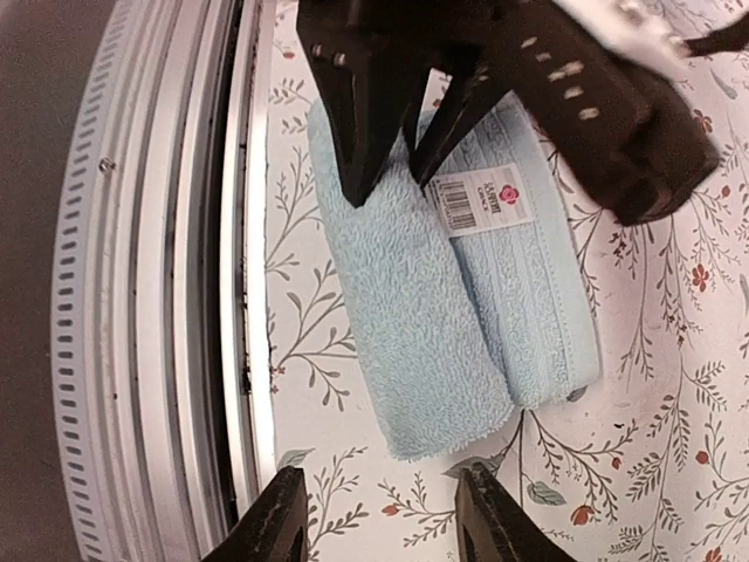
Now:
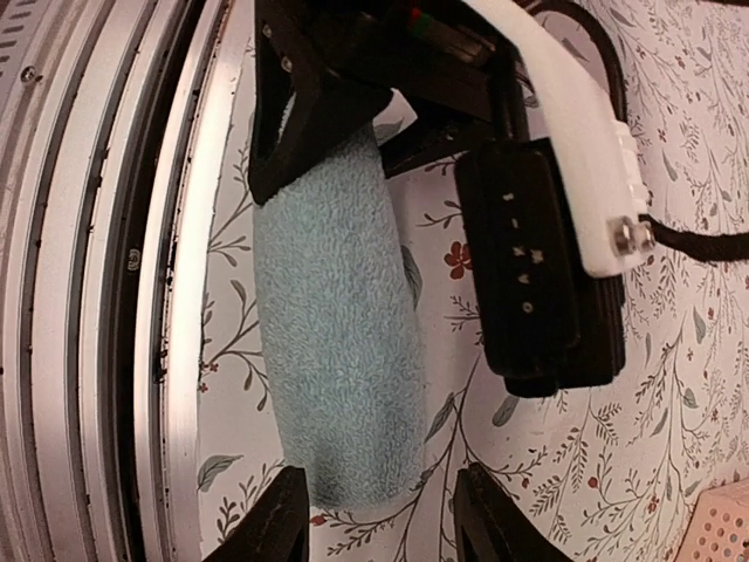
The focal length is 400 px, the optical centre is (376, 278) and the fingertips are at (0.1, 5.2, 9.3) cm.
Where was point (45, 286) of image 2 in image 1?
[143, 324]
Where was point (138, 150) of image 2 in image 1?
[204, 204]
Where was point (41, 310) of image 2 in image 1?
[143, 343]
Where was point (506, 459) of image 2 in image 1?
[588, 437]
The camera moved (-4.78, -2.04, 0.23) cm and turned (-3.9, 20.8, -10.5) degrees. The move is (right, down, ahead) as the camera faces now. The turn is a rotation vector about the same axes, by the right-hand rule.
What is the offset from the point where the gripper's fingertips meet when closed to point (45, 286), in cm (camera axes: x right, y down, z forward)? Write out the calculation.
In image 1: (143, 324)
Lens distortion: too large to triangulate
Depth ≈ 14.3 cm
Right of the camera ≈ -15.6 cm
Down from the camera ≈ 0.4 cm
Offset = (right, down, depth) - fingertips = (-15.6, 0.4, 14.3) - (0.1, 5.2, 9.3) = (-15.7, -4.8, 5.0) cm
If I closed now, would that point be between the fingertips? no
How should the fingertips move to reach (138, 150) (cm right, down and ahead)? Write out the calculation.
In image 1: (204, 204)
Lens distortion: too large to triangulate
Depth ≈ 16.7 cm
Right of the camera ≈ -11.8 cm
Down from the camera ≈ -6.3 cm
Offset = (right, down, depth) - fingertips = (-11.8, -6.3, 16.7) - (0.1, 5.2, 9.3) = (-11.9, -11.5, 7.4) cm
If I closed now, would that point be between the fingertips? no
